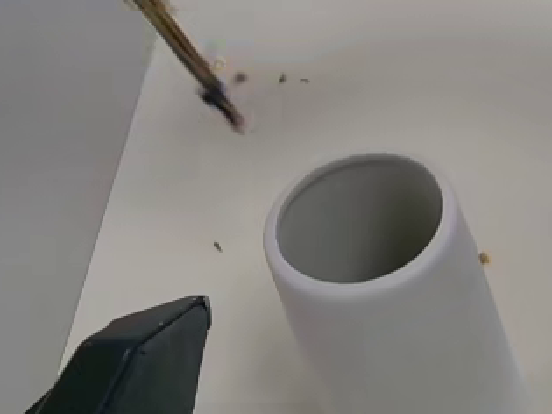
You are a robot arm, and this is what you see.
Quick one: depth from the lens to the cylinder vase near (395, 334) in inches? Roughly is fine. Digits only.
7
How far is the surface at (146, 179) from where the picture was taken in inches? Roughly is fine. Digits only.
18
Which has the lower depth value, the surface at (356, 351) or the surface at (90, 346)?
surface at (90, 346)
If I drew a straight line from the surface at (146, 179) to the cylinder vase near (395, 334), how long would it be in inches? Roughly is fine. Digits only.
12
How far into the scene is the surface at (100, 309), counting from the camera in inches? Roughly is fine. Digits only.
16
